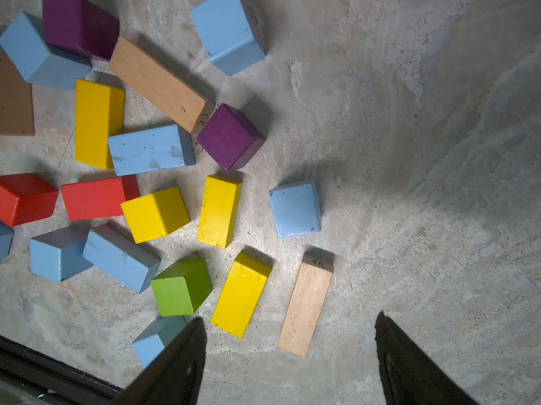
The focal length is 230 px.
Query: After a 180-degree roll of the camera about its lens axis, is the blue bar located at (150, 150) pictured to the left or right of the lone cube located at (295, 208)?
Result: Right
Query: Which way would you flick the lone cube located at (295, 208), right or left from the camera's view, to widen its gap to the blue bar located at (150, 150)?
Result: Right
